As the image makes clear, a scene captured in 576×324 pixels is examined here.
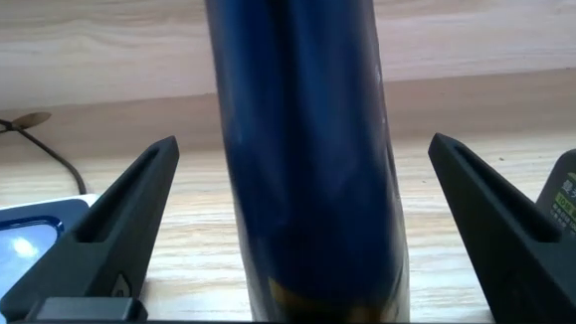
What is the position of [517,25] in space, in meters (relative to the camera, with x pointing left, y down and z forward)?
(-0.259, -0.155, 0.368)

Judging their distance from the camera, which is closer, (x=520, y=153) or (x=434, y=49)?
(x=520, y=153)

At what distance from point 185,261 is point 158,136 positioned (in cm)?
17.9

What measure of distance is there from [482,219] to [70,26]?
1.489 feet

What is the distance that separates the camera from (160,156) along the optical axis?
0.104 metres

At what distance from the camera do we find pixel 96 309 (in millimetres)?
59

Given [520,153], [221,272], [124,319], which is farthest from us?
[520,153]

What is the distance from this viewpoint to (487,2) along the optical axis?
0.357 meters

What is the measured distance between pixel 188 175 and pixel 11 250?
0.494 feet

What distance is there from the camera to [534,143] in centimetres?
27.9

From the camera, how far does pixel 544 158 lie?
0.262 metres

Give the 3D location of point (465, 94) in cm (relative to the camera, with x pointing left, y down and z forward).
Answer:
(-19.5, -7.4, 36.0)

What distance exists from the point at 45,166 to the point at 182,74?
18.0 cm

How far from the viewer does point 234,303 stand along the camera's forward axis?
180 mm

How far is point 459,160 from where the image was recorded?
0.105 meters

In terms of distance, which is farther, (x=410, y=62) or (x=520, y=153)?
(x=410, y=62)

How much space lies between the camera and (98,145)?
34.0cm

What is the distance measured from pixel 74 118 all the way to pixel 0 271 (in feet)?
1.063

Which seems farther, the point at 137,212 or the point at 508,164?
the point at 508,164

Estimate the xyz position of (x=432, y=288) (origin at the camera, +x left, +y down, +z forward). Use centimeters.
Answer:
(-7.9, 6.9, 17.9)

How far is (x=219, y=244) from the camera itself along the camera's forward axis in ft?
0.705

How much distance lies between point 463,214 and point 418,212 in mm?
130

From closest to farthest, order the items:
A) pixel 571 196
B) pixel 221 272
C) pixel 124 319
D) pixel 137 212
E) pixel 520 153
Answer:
pixel 124 319 → pixel 137 212 → pixel 571 196 → pixel 221 272 → pixel 520 153
